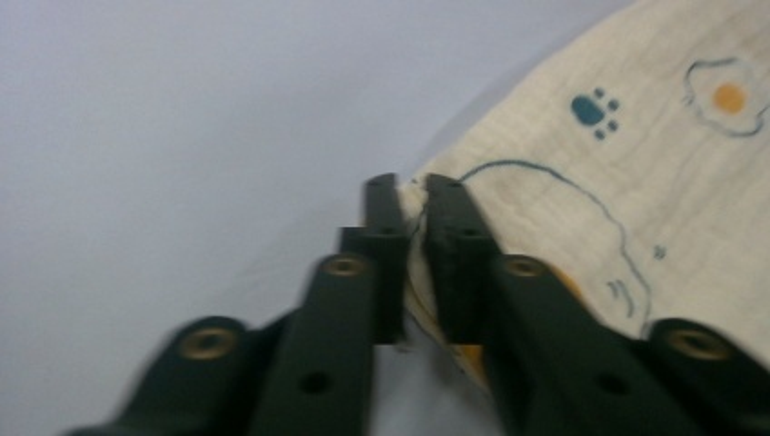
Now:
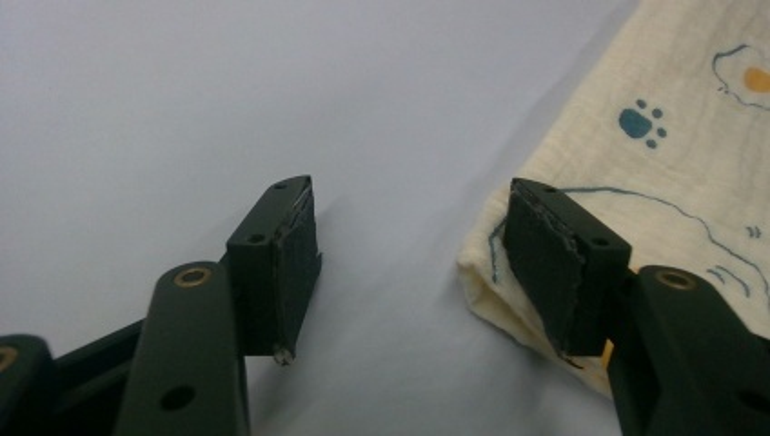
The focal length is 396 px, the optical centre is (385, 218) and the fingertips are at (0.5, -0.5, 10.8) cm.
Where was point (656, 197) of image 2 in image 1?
[590, 192]
